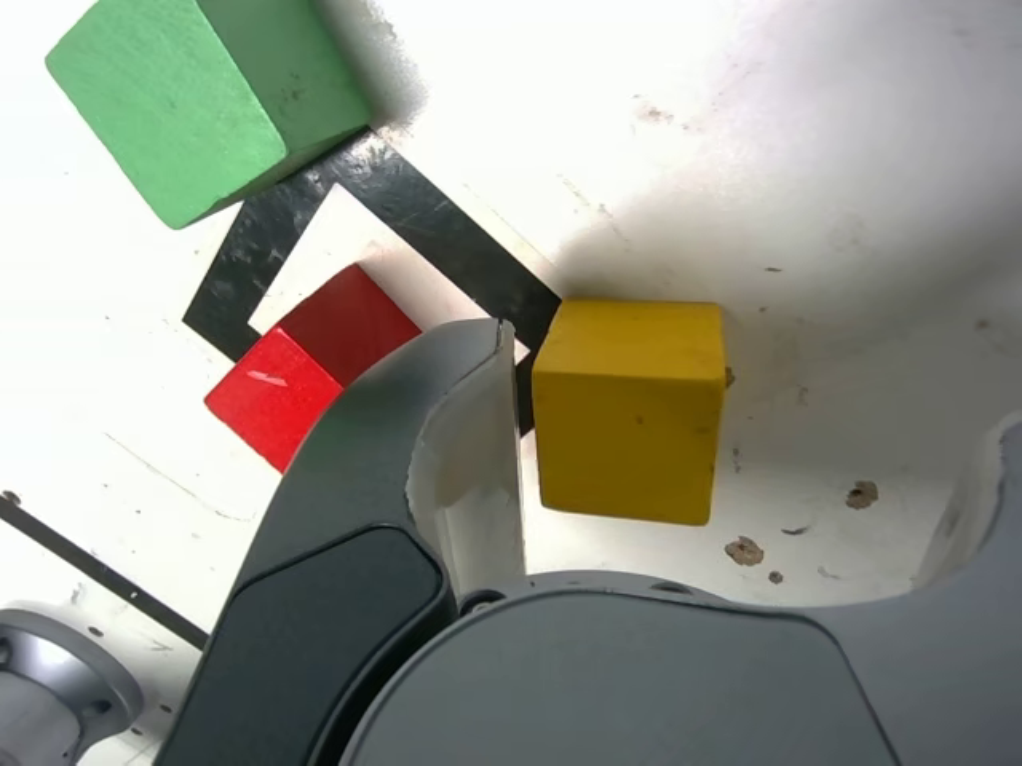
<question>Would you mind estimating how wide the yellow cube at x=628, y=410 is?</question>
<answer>Maybe 4.0 cm.</answer>
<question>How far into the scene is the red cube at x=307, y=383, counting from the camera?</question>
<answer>Roughly 15.2 cm.</answer>
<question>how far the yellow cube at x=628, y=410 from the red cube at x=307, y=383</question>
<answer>Estimated: 7.7 cm.</answer>
